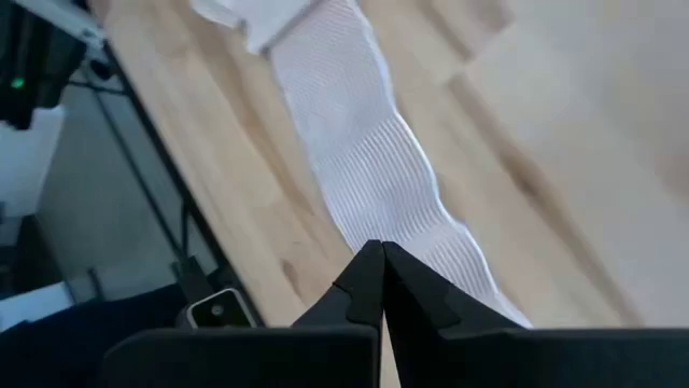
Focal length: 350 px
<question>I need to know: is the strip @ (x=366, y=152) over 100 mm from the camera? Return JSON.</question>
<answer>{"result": true}</answer>
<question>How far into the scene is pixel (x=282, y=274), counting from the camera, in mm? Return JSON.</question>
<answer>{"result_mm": 273}</answer>
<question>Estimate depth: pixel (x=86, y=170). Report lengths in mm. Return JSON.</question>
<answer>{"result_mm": 2138}</answer>
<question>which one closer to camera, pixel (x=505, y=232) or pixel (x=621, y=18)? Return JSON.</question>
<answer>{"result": "pixel (x=621, y=18)"}</answer>
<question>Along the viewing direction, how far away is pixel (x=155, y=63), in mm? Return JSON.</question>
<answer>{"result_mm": 321}</answer>
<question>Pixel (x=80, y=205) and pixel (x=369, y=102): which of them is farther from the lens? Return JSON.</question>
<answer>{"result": "pixel (x=80, y=205)"}</answer>
